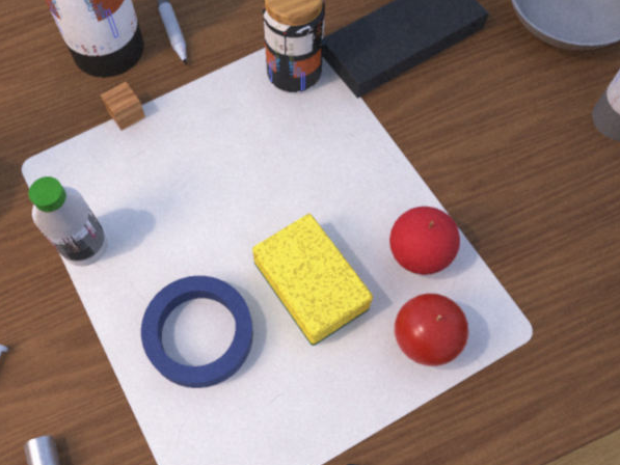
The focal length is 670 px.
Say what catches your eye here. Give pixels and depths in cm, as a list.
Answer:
- cube (124,106): 73.5 cm
- bottle (68,221): 61.1 cm

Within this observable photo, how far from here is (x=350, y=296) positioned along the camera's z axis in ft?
2.104

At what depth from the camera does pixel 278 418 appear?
2.067 ft

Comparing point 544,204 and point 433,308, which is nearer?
point 433,308

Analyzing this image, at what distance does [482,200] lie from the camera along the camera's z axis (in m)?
0.732

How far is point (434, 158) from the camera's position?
75.3 centimetres

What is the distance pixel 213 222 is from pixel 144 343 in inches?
6.00

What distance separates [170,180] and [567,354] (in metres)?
0.447

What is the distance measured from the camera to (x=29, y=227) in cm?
70.9

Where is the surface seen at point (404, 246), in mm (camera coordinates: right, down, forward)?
(91, 14, 650)

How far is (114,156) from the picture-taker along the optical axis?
746 mm

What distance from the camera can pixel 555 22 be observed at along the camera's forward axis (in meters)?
0.830

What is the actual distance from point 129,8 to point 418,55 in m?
0.332

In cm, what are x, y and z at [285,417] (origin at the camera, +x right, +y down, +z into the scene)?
(-2.4, 17.6, 63.1)

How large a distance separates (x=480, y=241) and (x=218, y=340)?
0.291m

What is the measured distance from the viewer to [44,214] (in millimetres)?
601
